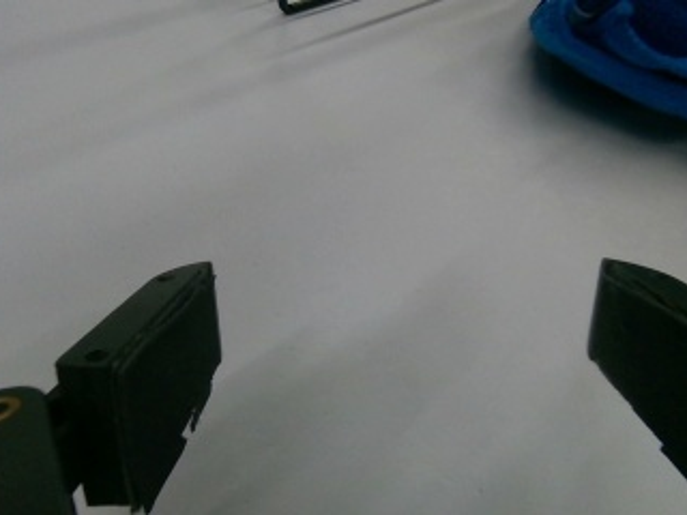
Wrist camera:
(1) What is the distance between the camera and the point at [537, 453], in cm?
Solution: 12.1 cm
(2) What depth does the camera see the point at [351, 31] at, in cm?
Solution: 22.4 cm
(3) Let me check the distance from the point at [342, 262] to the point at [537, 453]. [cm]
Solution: 7.8 cm
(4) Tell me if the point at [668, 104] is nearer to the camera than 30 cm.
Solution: Yes
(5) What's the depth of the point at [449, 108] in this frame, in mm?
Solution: 198 mm
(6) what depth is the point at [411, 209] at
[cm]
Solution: 16.5 cm
